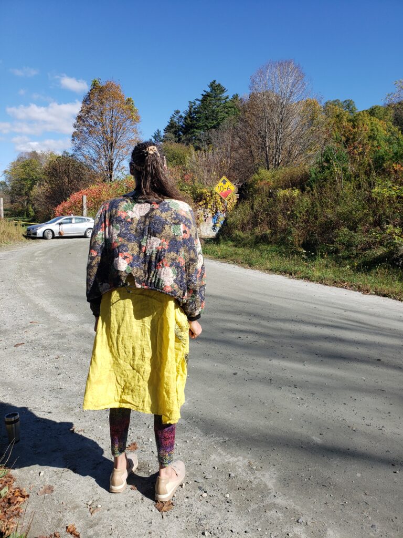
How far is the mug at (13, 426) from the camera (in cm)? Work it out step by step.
Opposite edges: (11, 412), (13, 443)
Actual span ~ 18.7 cm
Apparent span = sqrt((13 - 11)**2 + (443 - 412)**2) = 31 px
Focal length ~ 400 px
Distance from the camera = focal length * actual span / apparent span = 400 * 18.7 / 31 = 241.3 cm
